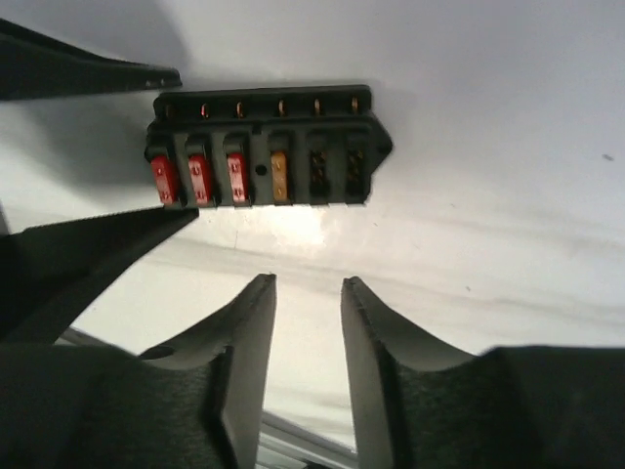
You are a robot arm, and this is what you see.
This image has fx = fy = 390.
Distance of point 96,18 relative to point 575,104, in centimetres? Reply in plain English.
About 20.0 centimeters, straight-line.
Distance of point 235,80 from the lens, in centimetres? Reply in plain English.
Depth: 16.2 centimeters.
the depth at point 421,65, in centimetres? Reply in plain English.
About 15.5 centimeters.
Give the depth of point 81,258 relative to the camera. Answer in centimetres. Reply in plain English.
The depth is 14.0 centimeters.
